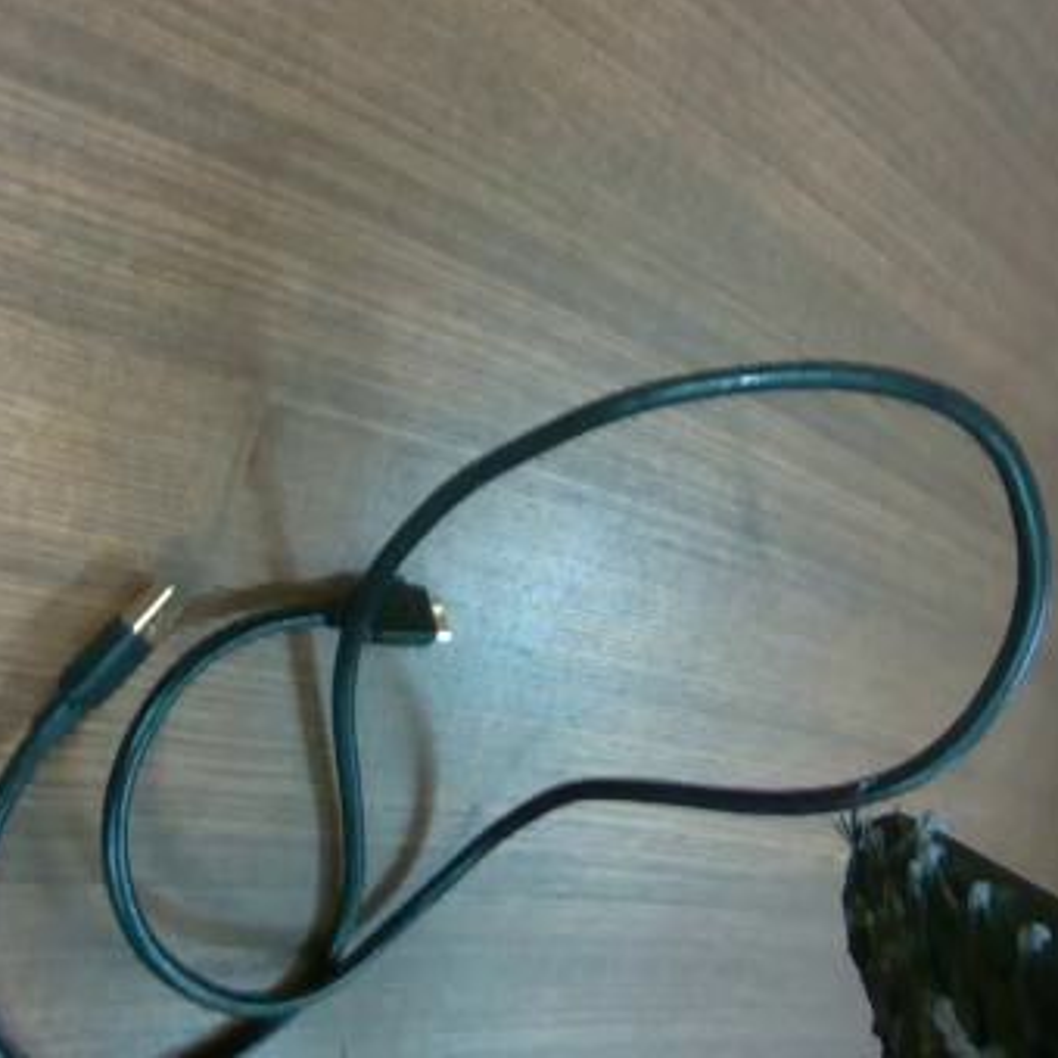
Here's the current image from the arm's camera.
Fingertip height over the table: 5.4 in.
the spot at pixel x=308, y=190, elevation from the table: 0.0 in.
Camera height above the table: 8.3 in.
